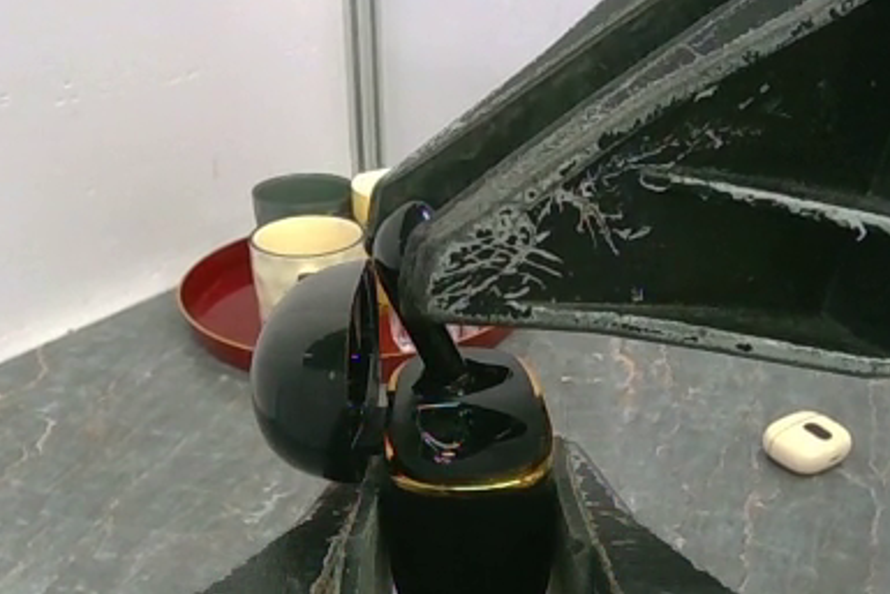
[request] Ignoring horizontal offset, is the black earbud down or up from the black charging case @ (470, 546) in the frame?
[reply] Up.
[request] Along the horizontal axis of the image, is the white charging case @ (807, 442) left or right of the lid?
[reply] Right.
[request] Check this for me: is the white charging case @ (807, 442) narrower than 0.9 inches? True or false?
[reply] False.
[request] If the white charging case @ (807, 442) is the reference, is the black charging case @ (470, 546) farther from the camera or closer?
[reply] Closer.
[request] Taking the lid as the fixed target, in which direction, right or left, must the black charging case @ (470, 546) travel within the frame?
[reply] Left.
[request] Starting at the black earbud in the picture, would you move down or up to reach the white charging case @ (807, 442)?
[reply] Down.
